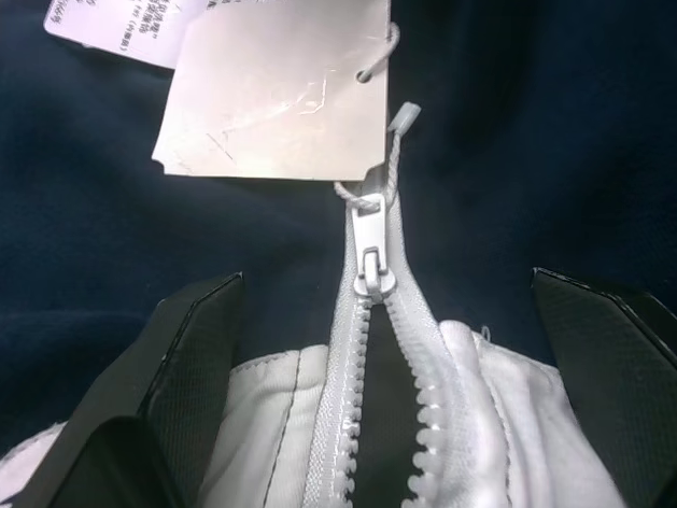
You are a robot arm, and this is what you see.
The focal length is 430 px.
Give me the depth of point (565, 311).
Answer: Roughly 87 mm from the viewpoint.
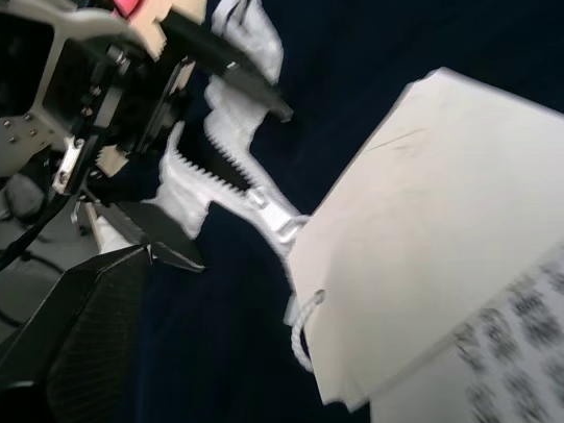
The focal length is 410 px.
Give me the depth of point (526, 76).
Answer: Roughly 109 mm from the viewpoint.
